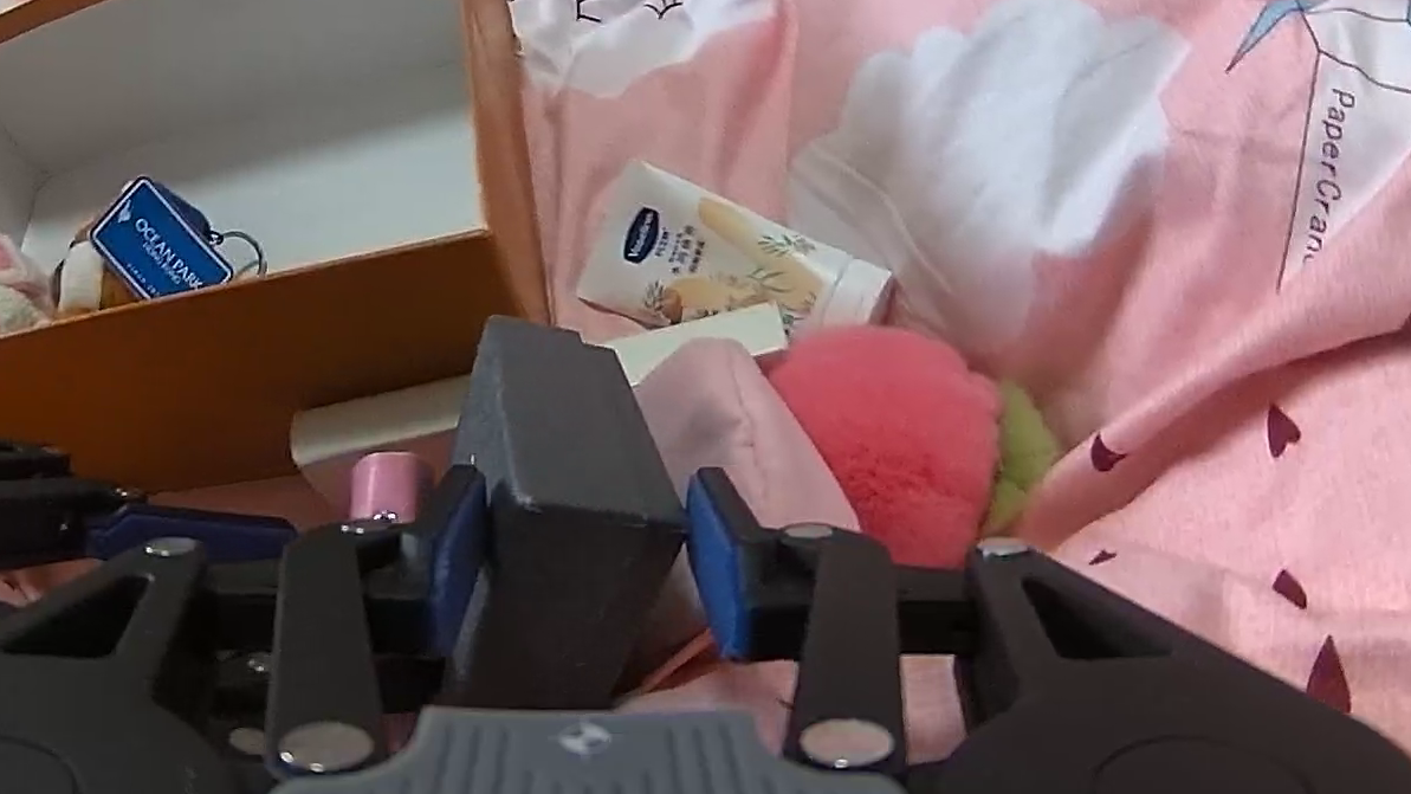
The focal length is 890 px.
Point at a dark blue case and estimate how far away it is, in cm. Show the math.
Pixel: (564, 502)
Edge pixels: (489, 513), (683, 523)
Apparent size = √((683 − 489)² + (523 − 513)²) = 194 px
Actual size ≈ 2.8 cm
Depth = focal length × actual size / apparent size = 890 × 2.8 / 194 = 12.8 cm
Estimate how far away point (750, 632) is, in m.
0.092
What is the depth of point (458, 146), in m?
0.414
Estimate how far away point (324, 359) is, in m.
0.267
